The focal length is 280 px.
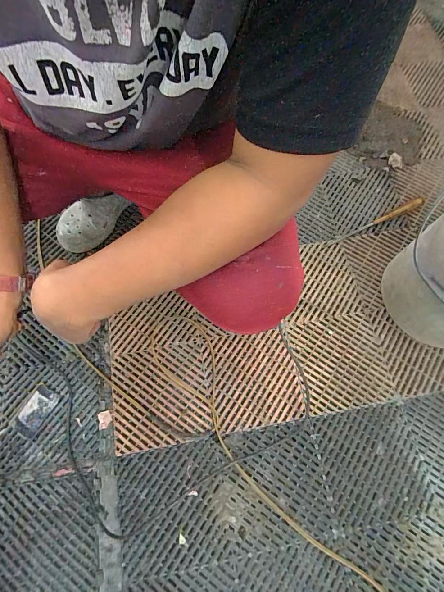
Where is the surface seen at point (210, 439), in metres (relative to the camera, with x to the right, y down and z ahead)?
(-0.024, 0.290, 0.570)

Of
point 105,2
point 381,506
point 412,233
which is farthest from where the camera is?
point 412,233

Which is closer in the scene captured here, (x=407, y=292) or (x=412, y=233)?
(x=407, y=292)

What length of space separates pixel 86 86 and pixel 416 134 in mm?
947

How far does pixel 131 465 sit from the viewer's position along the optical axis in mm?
557

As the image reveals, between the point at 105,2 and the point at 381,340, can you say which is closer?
the point at 105,2

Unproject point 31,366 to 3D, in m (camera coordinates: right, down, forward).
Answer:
(-0.417, 0.155, 0.618)

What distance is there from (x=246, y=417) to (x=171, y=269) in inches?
17.46

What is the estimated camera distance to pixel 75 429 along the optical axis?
574 millimetres

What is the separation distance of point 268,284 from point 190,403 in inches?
15.78

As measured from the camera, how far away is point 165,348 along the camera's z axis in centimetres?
63.5

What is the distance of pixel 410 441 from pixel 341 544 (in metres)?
0.234

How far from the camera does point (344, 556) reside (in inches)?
20.05

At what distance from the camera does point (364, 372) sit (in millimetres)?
615

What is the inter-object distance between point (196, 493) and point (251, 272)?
18.86 inches

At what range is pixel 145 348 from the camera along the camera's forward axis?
0.631 m

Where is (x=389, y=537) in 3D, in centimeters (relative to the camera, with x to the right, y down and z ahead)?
(30.8, 44.4, 51.7)

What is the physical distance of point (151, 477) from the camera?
54.8 centimetres

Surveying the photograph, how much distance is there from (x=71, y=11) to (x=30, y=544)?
0.760m

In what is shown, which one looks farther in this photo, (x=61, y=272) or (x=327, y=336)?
(x=327, y=336)

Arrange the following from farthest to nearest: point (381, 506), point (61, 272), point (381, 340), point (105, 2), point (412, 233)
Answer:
point (412, 233) > point (381, 340) > point (381, 506) > point (61, 272) > point (105, 2)

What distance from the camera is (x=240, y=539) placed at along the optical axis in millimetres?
514

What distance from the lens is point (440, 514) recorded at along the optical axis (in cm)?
52.7
